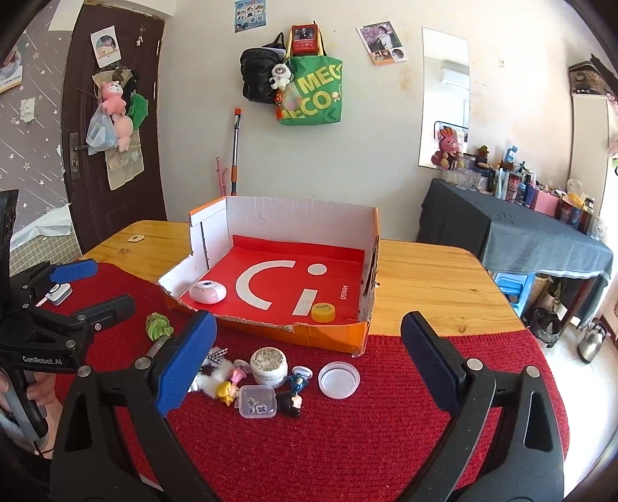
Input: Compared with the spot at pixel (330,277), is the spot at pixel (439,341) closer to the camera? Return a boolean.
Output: true
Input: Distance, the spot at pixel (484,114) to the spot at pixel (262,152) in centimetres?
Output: I'd say 135.7 centimetres.
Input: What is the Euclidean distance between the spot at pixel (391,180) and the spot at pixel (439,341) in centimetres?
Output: About 131.8 centimetres.
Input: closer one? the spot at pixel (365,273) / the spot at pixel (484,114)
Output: The spot at pixel (365,273) is closer to the camera.
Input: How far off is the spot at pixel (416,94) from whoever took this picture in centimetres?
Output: Looks like 99.9 centimetres.
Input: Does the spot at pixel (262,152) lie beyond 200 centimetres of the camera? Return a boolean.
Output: false
